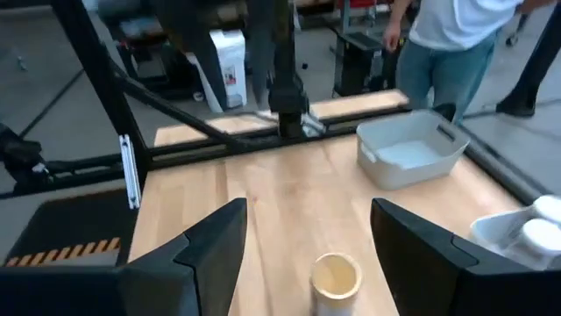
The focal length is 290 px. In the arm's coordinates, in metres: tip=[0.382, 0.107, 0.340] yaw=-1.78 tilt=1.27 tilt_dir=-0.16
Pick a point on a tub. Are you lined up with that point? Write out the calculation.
Tub: at (336, 281)
Spot straight below the gripper: below the picture
Error right in the picture: about 0.020 m
Error up in the picture: about 0.097 m
Picture right, in the arm's axes = (cos(yaw), sin(yaw)) = (cos(-1.78), sin(-1.78)) = (-0.208, -0.978)
Picture up, in the arm's axes = (-sin(yaw), cos(yaw)) = (0.978, -0.208)
Move = error right * picture right + error up * picture up = 0.020 * (-0.208, -0.978) + 0.097 * (0.978, -0.208) = (0.091, -0.040) m
Target = tip + move = (0.382, 0.107) + (0.091, -0.040) = (0.473, 0.067) m
Length of the move = sqrt(0.091^2 + (-0.040)^2) = 0.099 m
Lined up (within 0.02 m)? 0.099 >= 0.02, so no
